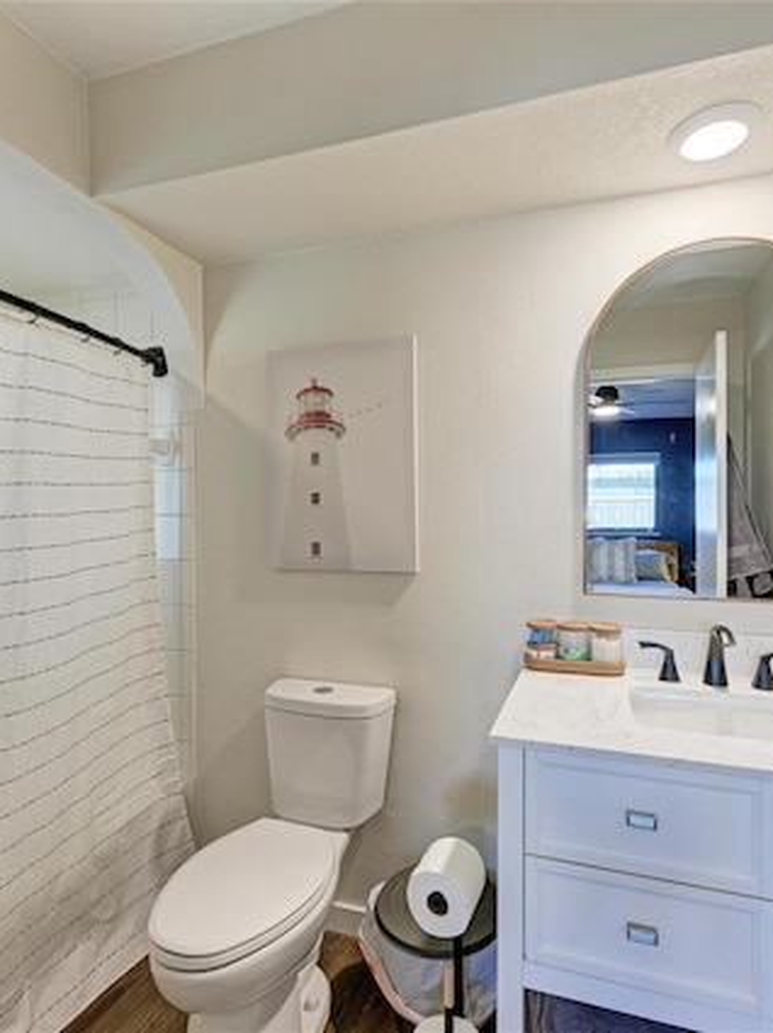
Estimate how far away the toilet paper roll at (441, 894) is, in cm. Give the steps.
Opposite edges: (465, 839), (425, 933)
Real span: about 22.2 cm
Span in the image = sqrt((465 - 425)^2 + (933 - 839)^2) = 102 px
Focal length: about 560 px
Distance = focal length * real span / span in the image = 560 * 22.2 / 102 = 121.9 cm
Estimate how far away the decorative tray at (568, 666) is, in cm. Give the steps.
Opposite edges: (523, 664), (625, 670)
Real span: about 25.7 cm
Span in the image = sqrt((625 - 523)^2 + (670 - 664)^2) = 102 px
Distance = focal length * real span / span in the image = 560 * 25.7 / 102 = 141.1 cm
